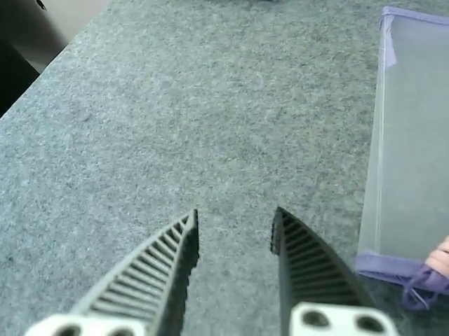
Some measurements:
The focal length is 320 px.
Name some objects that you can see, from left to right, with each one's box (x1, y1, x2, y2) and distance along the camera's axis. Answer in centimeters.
purple mesh pouch: [355, 7, 449, 309], 21.7 cm
pink cord: [425, 236, 449, 277], 16.8 cm

